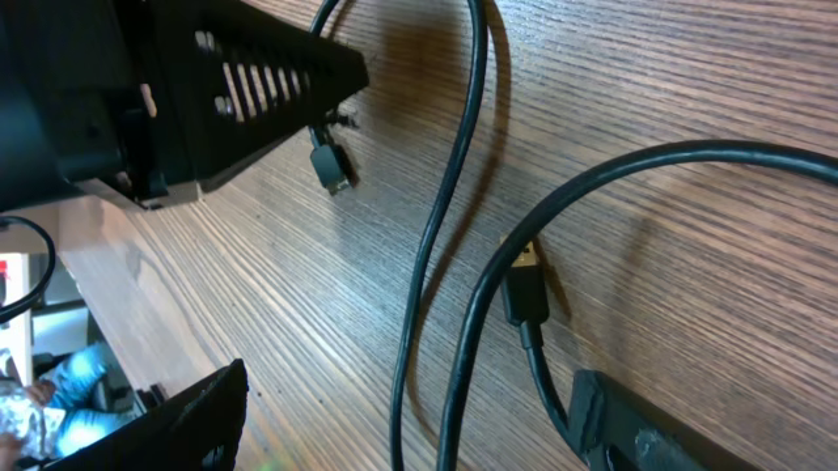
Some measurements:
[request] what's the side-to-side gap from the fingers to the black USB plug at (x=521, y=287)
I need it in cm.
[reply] right by 3.7 cm
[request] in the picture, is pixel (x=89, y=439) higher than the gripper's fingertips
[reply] no
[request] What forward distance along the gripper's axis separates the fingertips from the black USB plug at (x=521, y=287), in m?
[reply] 0.056 m
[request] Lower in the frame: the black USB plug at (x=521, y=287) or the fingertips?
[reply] the fingertips
